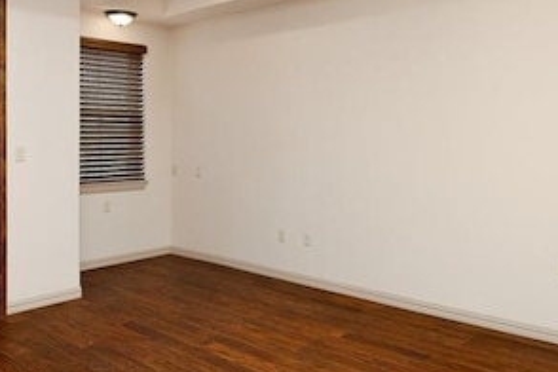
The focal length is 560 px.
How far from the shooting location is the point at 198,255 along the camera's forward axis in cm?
620

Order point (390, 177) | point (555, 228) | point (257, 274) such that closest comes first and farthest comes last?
point (555, 228), point (390, 177), point (257, 274)

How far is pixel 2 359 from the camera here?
11.4 feet

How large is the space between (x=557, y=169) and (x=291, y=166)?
233cm

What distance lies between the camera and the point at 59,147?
14.9 ft

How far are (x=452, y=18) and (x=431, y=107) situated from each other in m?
0.68

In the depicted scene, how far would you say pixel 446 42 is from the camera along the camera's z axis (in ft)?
13.7

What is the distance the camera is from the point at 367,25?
15.1 feet

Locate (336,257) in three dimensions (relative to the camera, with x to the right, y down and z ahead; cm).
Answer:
(51, 61, 498)

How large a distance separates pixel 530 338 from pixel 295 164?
2.42 meters

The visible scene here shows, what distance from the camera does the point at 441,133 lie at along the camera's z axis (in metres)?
4.26

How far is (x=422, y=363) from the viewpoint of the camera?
3460 millimetres

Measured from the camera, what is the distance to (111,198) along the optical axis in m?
5.87

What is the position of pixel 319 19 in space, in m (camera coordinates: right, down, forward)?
(0.37, -1.51, 4.95)

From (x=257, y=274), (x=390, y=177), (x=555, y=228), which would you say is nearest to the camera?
(x=555, y=228)

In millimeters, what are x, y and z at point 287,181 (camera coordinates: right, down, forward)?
(81, -57, 5327)

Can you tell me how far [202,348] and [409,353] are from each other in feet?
4.31

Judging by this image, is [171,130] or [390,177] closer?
[390,177]

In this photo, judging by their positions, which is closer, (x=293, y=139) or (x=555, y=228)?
(x=555, y=228)

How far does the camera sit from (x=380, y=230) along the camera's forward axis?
4.68m

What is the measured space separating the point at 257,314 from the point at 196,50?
10.2 ft

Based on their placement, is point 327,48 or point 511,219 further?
point 327,48

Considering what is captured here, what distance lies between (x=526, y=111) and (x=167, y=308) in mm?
3041
